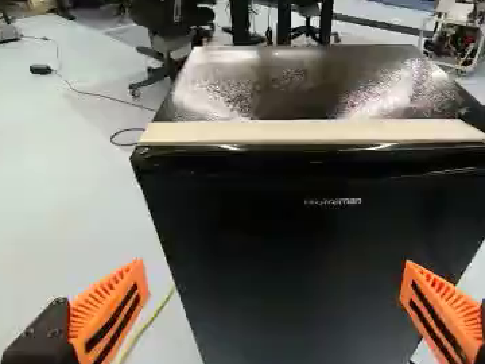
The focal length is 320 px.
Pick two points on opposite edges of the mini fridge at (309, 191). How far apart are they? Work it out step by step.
Real size ≈ 77.0 cm
Endpoints: (204, 358), (402, 45)
Size in pixels = sqrt((402 - 204)^2 + (358 - 45)^2) = 370 px
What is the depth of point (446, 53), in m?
2.81
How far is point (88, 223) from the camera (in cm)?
142.3
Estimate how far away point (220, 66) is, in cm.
58.2
